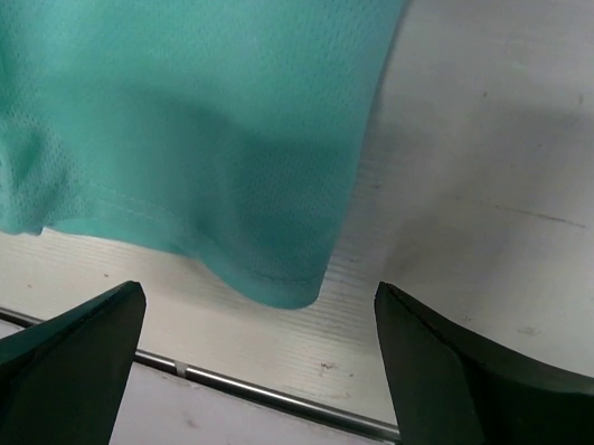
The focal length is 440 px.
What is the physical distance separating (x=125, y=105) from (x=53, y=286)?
13.4 centimetres

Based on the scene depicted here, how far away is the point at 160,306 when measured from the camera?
0.199 meters

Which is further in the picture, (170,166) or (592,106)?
(170,166)

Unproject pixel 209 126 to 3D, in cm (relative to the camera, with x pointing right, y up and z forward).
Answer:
(-2.4, 2.6, 11.9)

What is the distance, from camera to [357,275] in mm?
151

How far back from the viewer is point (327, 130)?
11.0 cm

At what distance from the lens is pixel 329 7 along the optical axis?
93 millimetres

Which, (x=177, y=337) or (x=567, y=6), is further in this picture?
(x=177, y=337)

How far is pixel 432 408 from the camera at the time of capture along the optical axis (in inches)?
3.71

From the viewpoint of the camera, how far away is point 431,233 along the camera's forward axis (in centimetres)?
13.0

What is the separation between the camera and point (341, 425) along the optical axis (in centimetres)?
23.8

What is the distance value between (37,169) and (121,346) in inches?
2.42

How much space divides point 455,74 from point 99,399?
114 millimetres

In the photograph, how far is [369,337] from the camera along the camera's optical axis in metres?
0.175

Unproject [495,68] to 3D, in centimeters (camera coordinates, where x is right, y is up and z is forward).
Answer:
(4.1, 3.2, 9.4)

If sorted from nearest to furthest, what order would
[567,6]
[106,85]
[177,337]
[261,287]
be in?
[567,6] → [106,85] → [261,287] → [177,337]

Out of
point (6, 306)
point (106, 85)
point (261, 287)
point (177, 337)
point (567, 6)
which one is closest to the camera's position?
point (567, 6)

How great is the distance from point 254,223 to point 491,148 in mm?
65

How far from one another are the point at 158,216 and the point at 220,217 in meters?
0.025

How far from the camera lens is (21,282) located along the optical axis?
0.217m

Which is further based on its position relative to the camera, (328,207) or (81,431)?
(328,207)

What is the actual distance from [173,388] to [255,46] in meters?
0.220

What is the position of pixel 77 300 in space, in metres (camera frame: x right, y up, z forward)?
(-0.111, -0.039, 0.215)
